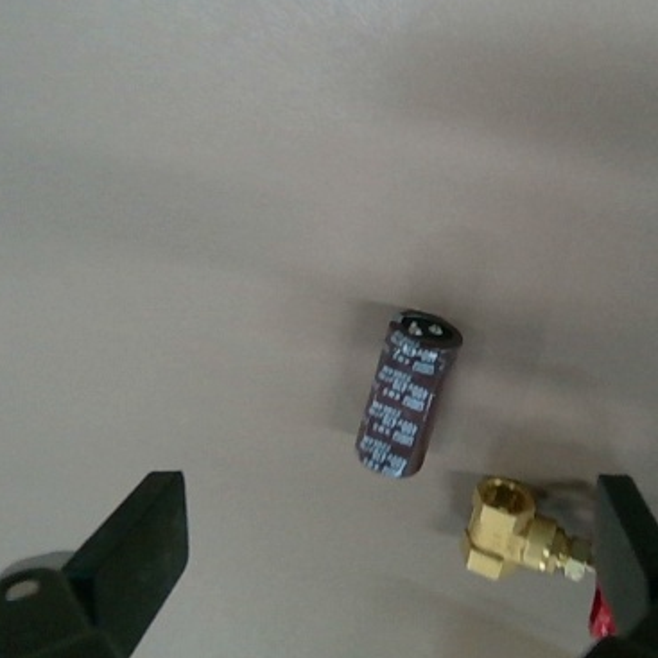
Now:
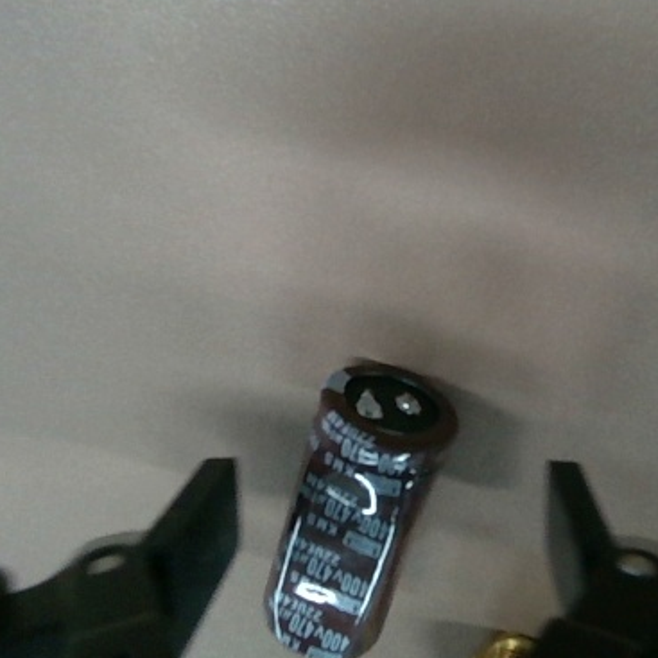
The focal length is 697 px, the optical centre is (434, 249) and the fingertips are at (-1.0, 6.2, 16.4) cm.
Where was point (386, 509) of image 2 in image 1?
[427, 382]
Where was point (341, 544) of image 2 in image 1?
[401, 404]
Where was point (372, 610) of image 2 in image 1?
[418, 446]
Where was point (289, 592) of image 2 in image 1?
[372, 436]
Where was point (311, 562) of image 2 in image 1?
[384, 416]
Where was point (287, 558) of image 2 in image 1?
[370, 416]
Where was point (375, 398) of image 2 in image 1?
[418, 326]
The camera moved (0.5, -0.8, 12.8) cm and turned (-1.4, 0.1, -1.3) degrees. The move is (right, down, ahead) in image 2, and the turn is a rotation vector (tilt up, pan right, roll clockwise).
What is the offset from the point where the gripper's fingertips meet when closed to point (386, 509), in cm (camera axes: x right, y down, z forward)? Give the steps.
Same point in image 1: (427, 382)
Lens distortion: small
With the camera's turn undone = (427, 382) rotated by (1.4, -0.1, 1.3) degrees = (423, 364)
Shift in y = 364 - 509 = -145 px
Pixels from centre = 364 - 249 = 115 px
Depth = (focal length × move down - pixels from centre × move ahead) / shift = (697 × (-0.8) - 115 × 12.8) / (-145) = (-557.6 - 1472) / (-145) = -2029.6 / (-145) = 14.0 cm
Right of the camera = (x - centre x) × depth / focal length = (386 - 434) × 14.0 / 697 = -1.0 cm
Down from the camera = (y - centre y) × depth / focal length = (509 - 249) × 14.0 / 697 = 5.2 cm
Offset = (right, down, depth) - fingertips = (-1.0, 5.2, 14.0) - (-1.0, 6.2, 16.4) = (0.0, -1.0, -2.4) cm
Would the fingertips close on that exact spot? maybe
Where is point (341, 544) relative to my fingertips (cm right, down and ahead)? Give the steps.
Same point in image 1: (401, 404)
Lens distortion: small
With the camera's turn undone = (401, 404) rotated by (1.4, -0.1, 1.3) degrees = (397, 385)
Shift in y = 385 - 544 = -159 px
Pixels from centre = 385 - 249 = 136 px
Depth = (focal length × move down - pixels from centre × move ahead) / shift = (697 × (-0.8) - 136 × 12.8) / (-159) = (-557.6 - 1740.8) / (-159) = -2298.4 / (-159) = 14.5 cm
Right of the camera = (x - centre x) × depth / focal length = (341 - 434) × 14.5 / 697 = -1.9 cm
Down from the camera = (y - centre y) × depth / focal length = (544 - 249) × 14.5 / 697 = 6.1 cm
Offset = (right, down, depth) - fingertips = (-1.9, 6.1, 14.5) - (-1.0, 6.2, 16.4) = (-0.9, -0.1, -1.9) cm
Would the fingertips close on that exact spot? yes
